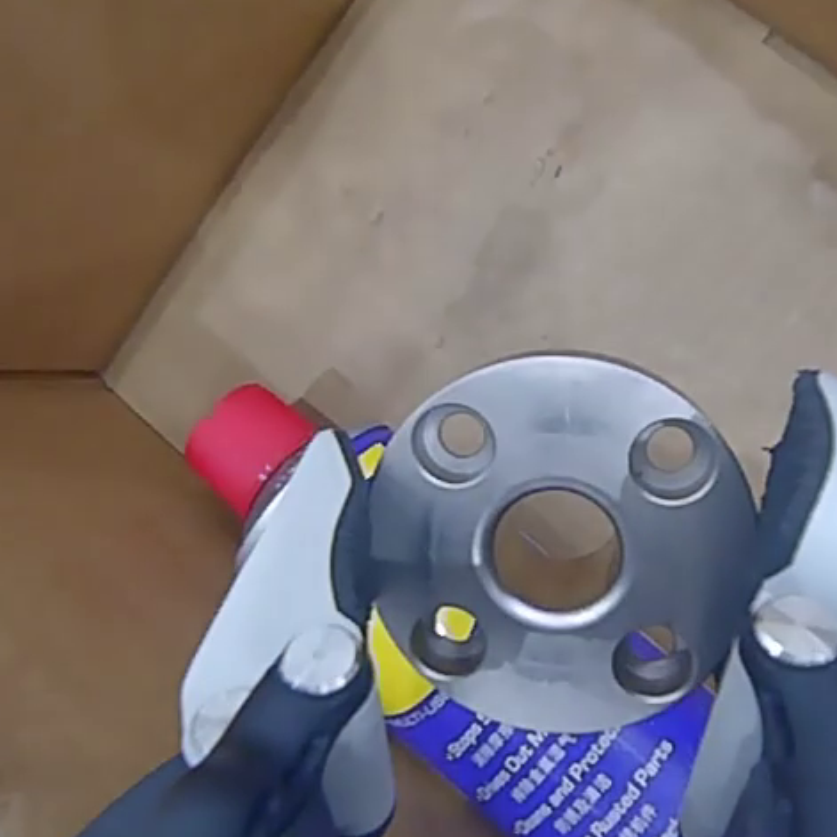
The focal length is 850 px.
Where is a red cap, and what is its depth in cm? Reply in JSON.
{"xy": [249, 434], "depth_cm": 23.8}
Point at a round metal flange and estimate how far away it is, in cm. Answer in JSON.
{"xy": [597, 434], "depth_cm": 10.7}
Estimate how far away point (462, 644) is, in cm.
11.5
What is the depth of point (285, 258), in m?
0.280
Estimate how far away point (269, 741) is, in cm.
8.4
